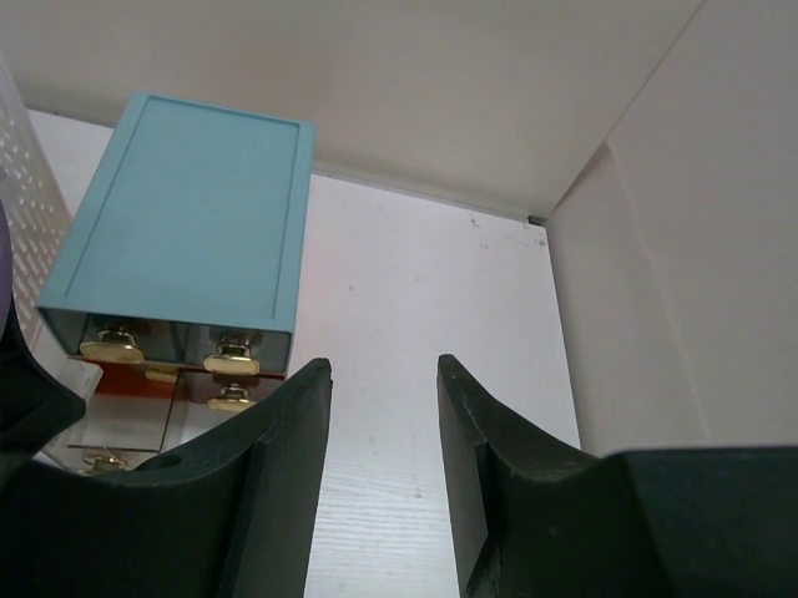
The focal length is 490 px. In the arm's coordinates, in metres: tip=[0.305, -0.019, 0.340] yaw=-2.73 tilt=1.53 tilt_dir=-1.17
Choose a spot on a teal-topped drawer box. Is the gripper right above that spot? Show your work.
Teal-topped drawer box: at (176, 270)
Going straight down, the gripper lands at: (297, 559)
Gap right in the picture ≈ -0.114 m
Gap up in the picture ≈ 0.153 m
Picture right, in the arm's axes = (cos(yaw), sin(yaw)) = (cos(-2.73), sin(-2.73)) = (-0.916, -0.400)
Picture up, in the arm's axes = (-sin(yaw), cos(yaw)) = (0.400, -0.916)
Move = gap right * picture right + gap up * picture up = -0.114 * (-0.916, -0.400) + 0.153 * (0.400, -0.916) = (0.166, -0.095) m
Goal = tip + move = (0.305, -0.019) + (0.166, -0.095) = (0.471, -0.114) m
Distance to move = sqrt(0.166^2 + (-0.095)^2) = 0.191 m
Lined up (within 0.02 m)? 0.191 >= 0.02, so no
